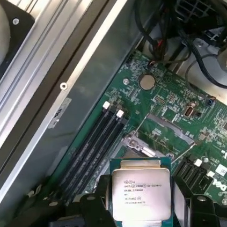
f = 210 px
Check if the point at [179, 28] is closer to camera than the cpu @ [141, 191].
No
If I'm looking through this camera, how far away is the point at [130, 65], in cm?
28.4 centimetres
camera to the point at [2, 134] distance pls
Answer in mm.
328 millimetres
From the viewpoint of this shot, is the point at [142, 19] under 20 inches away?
Yes
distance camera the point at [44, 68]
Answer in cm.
32.2 centimetres
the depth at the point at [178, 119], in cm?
27.6 centimetres
